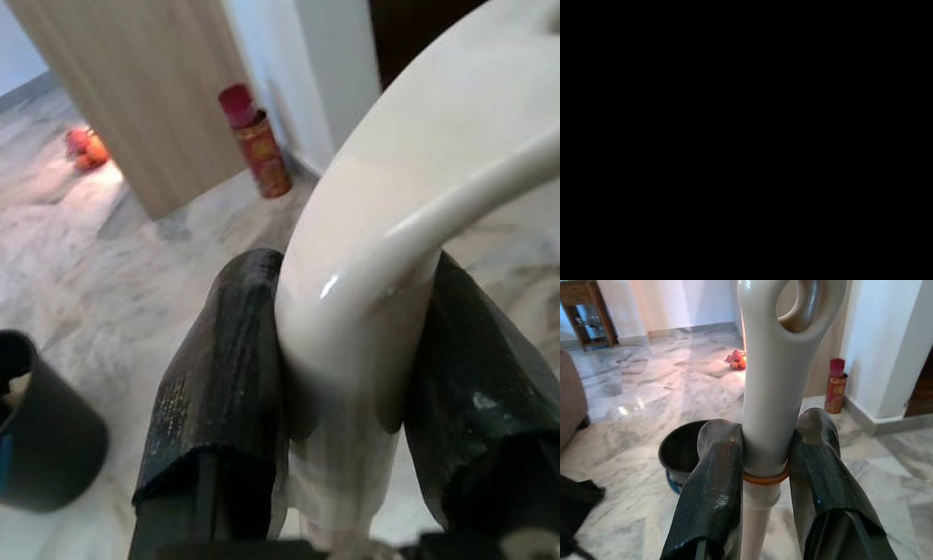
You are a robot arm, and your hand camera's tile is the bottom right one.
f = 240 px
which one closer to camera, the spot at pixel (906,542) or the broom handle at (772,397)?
The broom handle at (772,397), by the look of it.
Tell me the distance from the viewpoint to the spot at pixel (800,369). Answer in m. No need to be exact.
Estimated at 0.07 meters.
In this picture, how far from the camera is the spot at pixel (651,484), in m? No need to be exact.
About 1.07 meters.
